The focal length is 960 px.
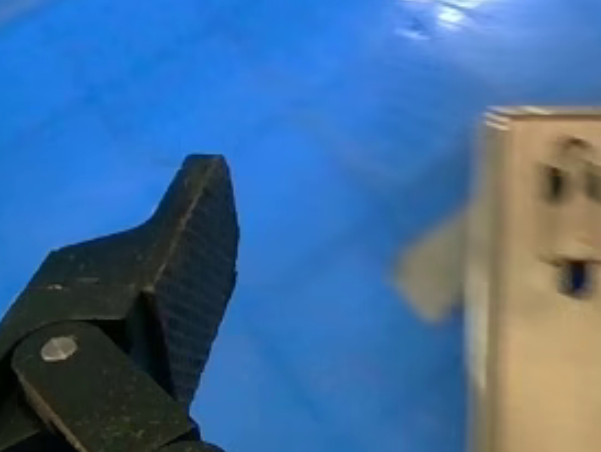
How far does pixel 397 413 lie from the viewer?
0.169 m

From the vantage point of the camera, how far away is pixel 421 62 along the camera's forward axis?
0.664 feet

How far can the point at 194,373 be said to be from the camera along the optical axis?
13.5 centimetres

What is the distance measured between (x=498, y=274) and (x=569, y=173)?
0.024 meters

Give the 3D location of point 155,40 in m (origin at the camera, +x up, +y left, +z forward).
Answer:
(0.042, 0.032, 0.221)

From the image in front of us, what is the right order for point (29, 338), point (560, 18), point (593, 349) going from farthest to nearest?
1. point (560, 18)
2. point (593, 349)
3. point (29, 338)

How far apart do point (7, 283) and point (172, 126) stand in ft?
0.144

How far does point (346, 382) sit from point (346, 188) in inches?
1.55

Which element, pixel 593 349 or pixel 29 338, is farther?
pixel 593 349

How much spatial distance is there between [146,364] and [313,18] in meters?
0.112

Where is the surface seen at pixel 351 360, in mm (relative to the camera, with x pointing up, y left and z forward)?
(-24, -10, 175)

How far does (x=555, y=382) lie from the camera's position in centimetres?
15.8

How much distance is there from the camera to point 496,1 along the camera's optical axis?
205mm

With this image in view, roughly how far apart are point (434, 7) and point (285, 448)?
99mm

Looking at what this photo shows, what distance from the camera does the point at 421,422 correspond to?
0.549 ft

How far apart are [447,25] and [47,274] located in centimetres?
11.1

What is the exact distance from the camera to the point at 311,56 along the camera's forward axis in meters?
0.210

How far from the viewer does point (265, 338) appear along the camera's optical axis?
18.2 centimetres

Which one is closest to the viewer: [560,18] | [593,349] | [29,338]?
[29,338]

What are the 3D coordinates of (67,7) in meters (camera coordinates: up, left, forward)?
(0.051, 0.053, 0.231)

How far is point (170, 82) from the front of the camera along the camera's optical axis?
0.704 feet
